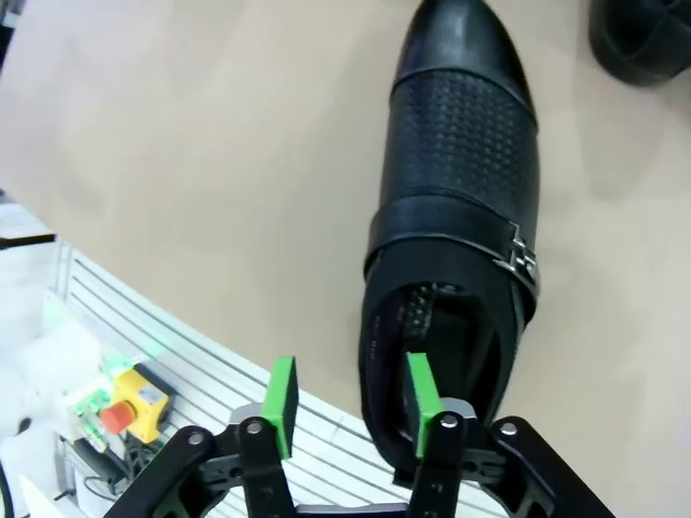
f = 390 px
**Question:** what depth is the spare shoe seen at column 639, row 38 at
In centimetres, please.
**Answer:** 13.8 centimetres.

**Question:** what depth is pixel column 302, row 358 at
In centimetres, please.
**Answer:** 27.3 centimetres.

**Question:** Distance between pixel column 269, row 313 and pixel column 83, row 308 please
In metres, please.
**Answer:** 0.447 metres.

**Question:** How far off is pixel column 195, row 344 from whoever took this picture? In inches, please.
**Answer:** 18.6 inches.

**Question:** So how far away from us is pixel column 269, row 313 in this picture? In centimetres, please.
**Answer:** 27.5 centimetres.

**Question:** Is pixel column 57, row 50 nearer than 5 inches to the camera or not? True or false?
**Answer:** False.

